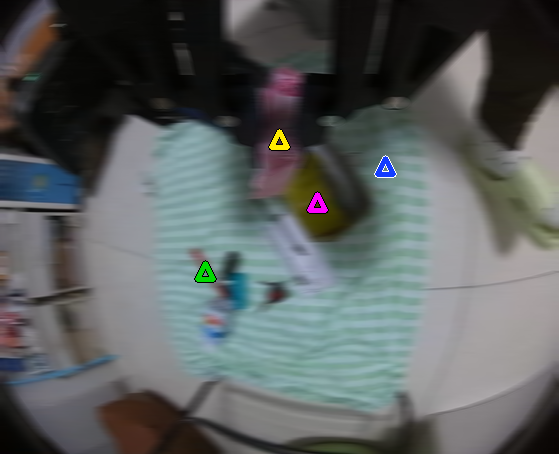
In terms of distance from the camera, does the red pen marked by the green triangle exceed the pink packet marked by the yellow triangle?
yes
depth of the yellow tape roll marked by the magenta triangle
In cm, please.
22 cm
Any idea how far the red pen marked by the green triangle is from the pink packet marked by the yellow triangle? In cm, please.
37 cm
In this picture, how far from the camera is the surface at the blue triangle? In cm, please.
28 cm
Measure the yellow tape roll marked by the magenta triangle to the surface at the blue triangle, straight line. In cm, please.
14 cm
